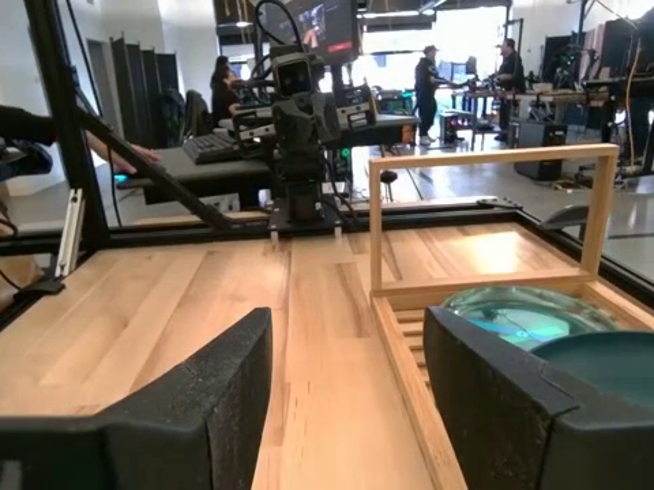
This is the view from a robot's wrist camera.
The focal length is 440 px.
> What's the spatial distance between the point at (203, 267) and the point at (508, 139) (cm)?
My estimate is 511.5 centimetres.
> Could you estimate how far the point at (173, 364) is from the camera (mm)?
Depth: 423 millimetres.
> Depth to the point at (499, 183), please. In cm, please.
That's 475.8 centimetres.
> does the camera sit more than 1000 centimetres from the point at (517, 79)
No.
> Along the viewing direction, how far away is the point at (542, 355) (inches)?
It's about 12.7 inches away.
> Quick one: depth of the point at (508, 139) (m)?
5.080 metres.
